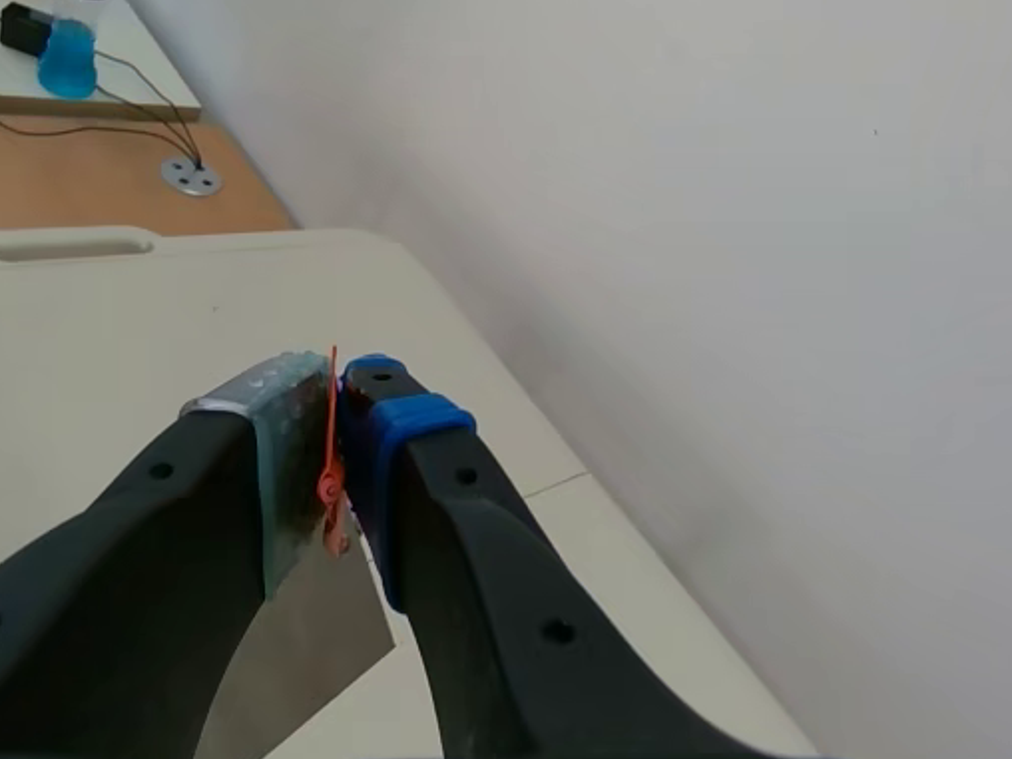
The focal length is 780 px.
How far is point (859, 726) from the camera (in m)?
0.578
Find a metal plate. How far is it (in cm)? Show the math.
Pixel: (198, 182)
Endpoints: (162, 169), (220, 186)
Size in the image = sqrt((220 - 162)^2 + (186 - 169)^2) = 60 px
Actual size: about 7.0 cm
Depth = focal length * actual size / size in the image = 780 * 7.0 / 60 = 91.0 cm
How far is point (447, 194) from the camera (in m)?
0.798
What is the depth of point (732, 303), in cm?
60.0
